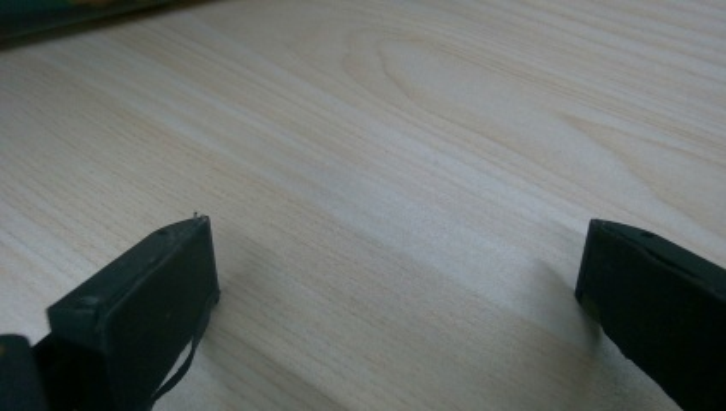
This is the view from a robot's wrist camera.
<question>What's the depth of point column 197, row 31 in this frame?</question>
<answer>0.144 meters.</answer>
<question>Find the distance between the table at column 428, row 129 and the camera.</question>
<answer>0.122 meters.</answer>
<question>Distance of point column 653, row 91 relative to the table at column 428, row 129?</question>
<answer>0.081 meters.</answer>
<question>What's the z-distance of point column 404, row 216 from the camera?</question>
<answer>0.107 meters.</answer>
<question>How far would I have to move to get from point column 612, row 233 to point column 314, row 303 in a straight line?</question>
<answer>0.069 meters.</answer>
<question>Which one is farther, camera-wise: point column 314, row 303 or point column 653, row 53?</question>
<answer>Point column 653, row 53.</answer>
<question>Give the depth of point column 653, row 91 relative to the camera.</question>
<answer>0.128 meters.</answer>
